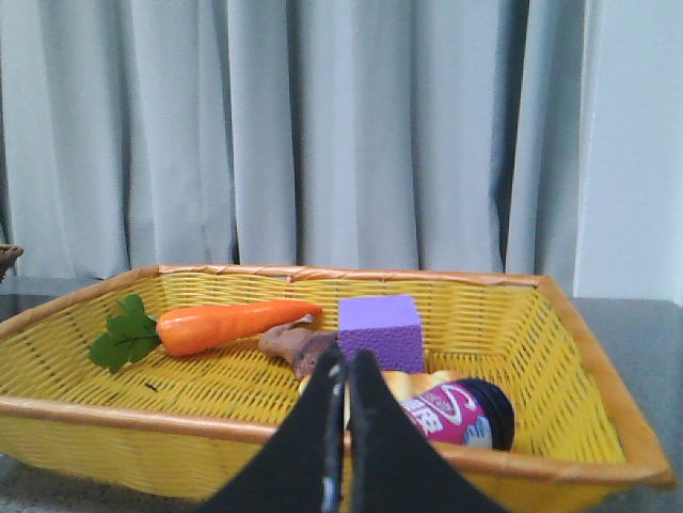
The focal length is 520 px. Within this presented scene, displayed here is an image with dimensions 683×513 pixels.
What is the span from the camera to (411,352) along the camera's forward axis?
36.6 centimetres

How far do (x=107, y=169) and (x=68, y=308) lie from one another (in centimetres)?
33.6

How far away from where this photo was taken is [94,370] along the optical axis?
41.6cm

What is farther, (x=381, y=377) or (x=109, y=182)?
(x=109, y=182)

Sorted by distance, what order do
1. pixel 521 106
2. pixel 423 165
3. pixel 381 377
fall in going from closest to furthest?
1. pixel 381 377
2. pixel 521 106
3. pixel 423 165

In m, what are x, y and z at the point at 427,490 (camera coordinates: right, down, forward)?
(0.010, 0.030, 0.065)

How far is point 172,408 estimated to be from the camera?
371 millimetres

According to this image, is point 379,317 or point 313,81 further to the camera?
point 313,81

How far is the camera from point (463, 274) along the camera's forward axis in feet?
1.52

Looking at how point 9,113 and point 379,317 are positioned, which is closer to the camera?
point 379,317

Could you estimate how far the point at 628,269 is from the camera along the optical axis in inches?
24.48

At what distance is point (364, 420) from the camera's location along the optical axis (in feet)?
0.27

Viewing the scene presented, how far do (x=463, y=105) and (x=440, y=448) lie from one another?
1.669 ft

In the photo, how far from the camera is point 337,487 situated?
68mm

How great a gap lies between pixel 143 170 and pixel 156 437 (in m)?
0.55

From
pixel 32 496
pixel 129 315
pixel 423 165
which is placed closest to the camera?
pixel 32 496

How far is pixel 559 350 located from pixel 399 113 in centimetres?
38.8

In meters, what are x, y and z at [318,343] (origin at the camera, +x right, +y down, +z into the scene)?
(-0.021, 0.076, 0.403)

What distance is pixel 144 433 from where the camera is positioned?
0.784 feet

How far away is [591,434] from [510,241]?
426 millimetres

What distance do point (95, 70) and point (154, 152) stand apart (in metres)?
0.14

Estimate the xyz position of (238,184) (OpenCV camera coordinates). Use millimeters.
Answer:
(-136, -77, 662)

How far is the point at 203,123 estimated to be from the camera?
654 mm
